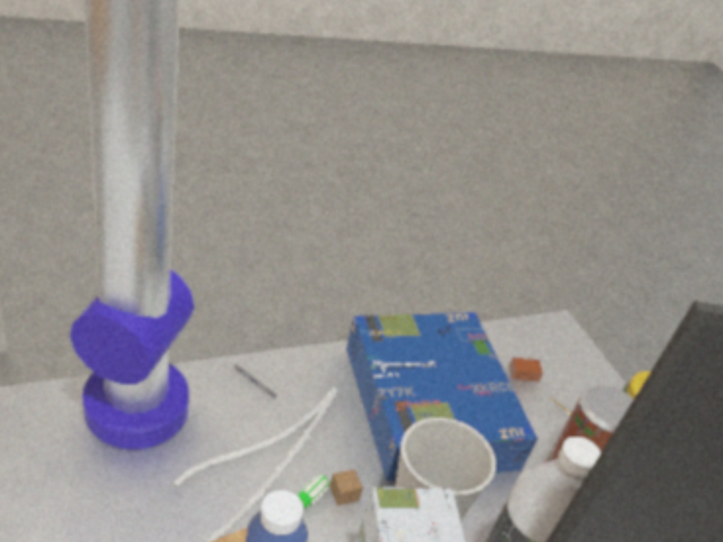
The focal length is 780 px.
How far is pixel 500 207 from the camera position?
2604 millimetres

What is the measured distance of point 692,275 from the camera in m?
2.48

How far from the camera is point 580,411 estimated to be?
2.695ft

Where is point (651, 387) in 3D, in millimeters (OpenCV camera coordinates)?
(171, 70, 469)

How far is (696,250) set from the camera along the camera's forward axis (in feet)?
8.53

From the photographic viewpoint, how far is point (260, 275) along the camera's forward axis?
2115 mm

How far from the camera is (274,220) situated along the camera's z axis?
232.7 centimetres

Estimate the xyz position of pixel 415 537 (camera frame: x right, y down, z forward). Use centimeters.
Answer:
(4.5, 22.6, 64.8)

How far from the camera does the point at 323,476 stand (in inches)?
31.96

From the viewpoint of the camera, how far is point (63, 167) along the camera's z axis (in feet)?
7.73

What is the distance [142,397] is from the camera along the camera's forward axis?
2.616 ft

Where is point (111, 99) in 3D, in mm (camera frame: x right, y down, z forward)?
(-191, -130, 589)
